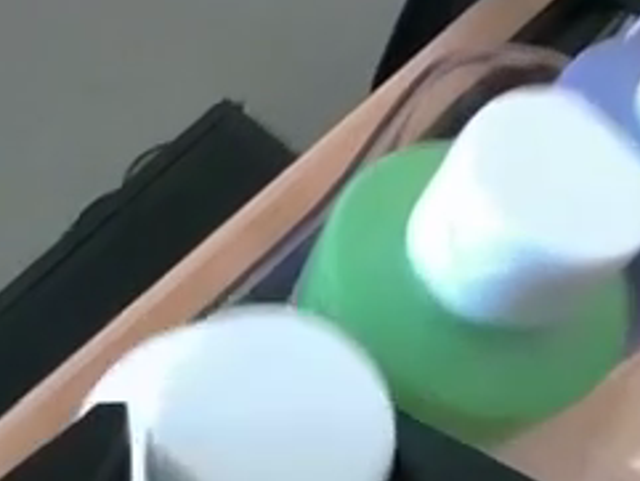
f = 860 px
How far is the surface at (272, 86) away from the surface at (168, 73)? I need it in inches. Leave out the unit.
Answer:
6.6
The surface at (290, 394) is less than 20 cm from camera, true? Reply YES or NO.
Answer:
YES
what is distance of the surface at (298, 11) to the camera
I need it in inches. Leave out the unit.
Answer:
58.5
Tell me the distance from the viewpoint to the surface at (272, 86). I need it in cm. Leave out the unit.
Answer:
140.1
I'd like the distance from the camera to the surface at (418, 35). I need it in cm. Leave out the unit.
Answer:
40.2
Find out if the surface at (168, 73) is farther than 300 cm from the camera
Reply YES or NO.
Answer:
NO
